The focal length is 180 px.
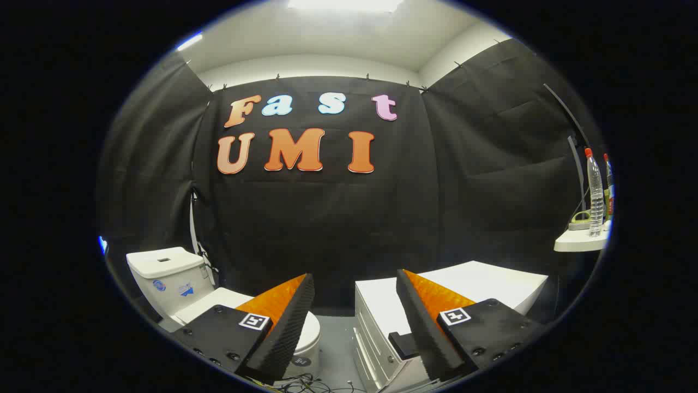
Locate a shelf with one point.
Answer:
(578,240)

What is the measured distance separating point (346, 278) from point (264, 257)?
2.120ft

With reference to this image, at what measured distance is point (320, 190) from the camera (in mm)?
1181

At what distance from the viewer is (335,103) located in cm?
120.7

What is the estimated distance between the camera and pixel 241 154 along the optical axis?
1.14 metres

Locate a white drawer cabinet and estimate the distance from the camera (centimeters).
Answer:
[491, 287], 38.0 centimeters

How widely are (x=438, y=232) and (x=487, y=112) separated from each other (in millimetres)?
1095

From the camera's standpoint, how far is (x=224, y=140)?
44.25 inches

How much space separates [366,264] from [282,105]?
5.159 ft

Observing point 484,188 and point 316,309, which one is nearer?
point 484,188

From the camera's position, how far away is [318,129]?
3.857 feet

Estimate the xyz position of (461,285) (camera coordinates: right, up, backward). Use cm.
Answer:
(35.0, -30.6, -45.3)

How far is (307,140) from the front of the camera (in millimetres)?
1166

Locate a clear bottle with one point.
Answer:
[595, 193]

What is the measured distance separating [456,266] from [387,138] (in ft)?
3.48

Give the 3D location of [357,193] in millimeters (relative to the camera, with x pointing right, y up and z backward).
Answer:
(24, 80, -1197)

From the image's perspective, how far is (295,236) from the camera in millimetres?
1179

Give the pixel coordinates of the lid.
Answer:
(223,301)

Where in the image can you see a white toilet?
[180, 290]

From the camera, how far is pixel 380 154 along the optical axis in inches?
47.78
